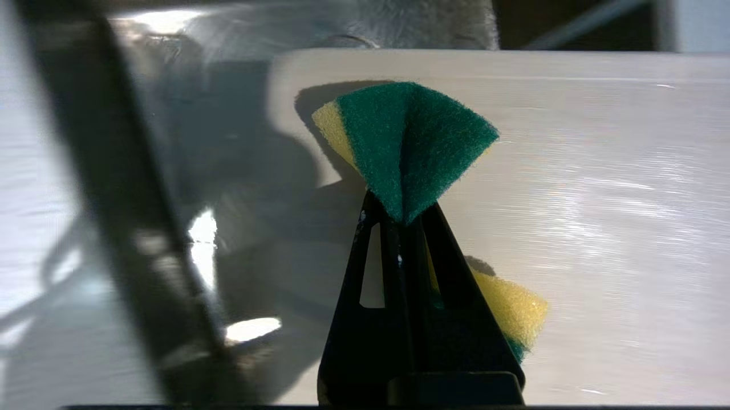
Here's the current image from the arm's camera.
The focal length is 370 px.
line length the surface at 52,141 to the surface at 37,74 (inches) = 1.5
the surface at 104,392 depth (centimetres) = 19.8
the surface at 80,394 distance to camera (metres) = 0.196
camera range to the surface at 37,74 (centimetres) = 19.6
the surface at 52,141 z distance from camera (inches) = 7.6
